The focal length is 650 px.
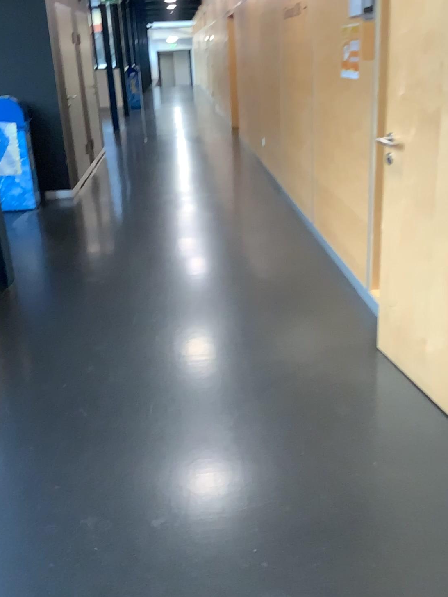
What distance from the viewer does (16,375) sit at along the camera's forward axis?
3.17m

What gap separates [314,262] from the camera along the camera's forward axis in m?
4.72

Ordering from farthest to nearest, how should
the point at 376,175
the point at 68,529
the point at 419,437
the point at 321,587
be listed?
1. the point at 376,175
2. the point at 419,437
3. the point at 68,529
4. the point at 321,587

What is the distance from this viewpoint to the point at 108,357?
10.9 ft

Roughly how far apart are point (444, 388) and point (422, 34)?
1.41 meters

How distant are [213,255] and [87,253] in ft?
3.07

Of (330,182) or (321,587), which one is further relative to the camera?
(330,182)

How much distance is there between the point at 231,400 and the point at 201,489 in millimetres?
616

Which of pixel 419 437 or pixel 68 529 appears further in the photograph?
pixel 419 437

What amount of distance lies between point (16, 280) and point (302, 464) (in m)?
2.70

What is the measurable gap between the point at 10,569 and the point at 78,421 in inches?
32.6

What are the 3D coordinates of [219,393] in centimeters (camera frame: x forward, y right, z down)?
(292, -2, 43)

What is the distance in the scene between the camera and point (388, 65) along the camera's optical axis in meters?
2.79

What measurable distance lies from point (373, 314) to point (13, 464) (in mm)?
1952

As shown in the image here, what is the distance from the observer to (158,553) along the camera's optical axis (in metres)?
2.01

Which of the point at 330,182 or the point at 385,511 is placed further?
the point at 330,182

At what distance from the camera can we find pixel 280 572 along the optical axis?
191 centimetres

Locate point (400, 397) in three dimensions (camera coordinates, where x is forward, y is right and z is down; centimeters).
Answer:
(283, 77, 43)

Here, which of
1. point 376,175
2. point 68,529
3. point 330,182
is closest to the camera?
point 68,529

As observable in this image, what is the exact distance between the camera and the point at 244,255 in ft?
15.8

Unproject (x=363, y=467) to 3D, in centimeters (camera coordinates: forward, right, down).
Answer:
(236, 51, 61)

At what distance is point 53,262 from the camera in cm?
467

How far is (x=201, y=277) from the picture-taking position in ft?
14.4
